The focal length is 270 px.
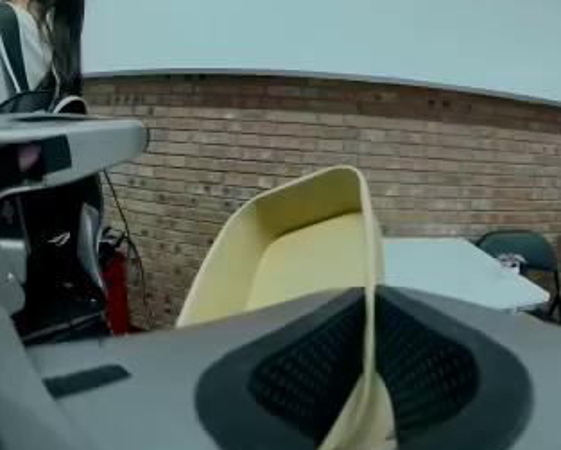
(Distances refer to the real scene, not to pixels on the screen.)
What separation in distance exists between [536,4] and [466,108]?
25.46 inches

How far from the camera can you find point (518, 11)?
2.007 feet

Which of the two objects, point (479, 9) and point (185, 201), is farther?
point (185, 201)

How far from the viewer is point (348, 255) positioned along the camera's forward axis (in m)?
0.167

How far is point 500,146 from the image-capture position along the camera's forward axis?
90.3 centimetres

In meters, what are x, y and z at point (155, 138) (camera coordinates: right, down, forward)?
(-0.619, -0.380, 1.285)

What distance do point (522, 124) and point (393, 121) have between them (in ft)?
2.127

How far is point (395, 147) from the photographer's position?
102.8 cm

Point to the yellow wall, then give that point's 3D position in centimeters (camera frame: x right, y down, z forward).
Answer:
(284, 246), at (0.2, 1.6, 21.0)

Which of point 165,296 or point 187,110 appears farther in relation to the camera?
point 165,296

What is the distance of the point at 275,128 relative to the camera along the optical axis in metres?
1.132

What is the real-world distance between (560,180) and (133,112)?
2.175 m

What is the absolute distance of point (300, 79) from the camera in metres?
1.056

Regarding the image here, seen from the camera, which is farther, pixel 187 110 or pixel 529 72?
pixel 187 110

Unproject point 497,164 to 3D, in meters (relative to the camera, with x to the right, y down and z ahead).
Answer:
(0.954, -0.233, 0.927)

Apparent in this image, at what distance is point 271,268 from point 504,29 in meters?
1.299

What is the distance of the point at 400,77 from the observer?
83.5 cm

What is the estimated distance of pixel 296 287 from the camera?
180 mm
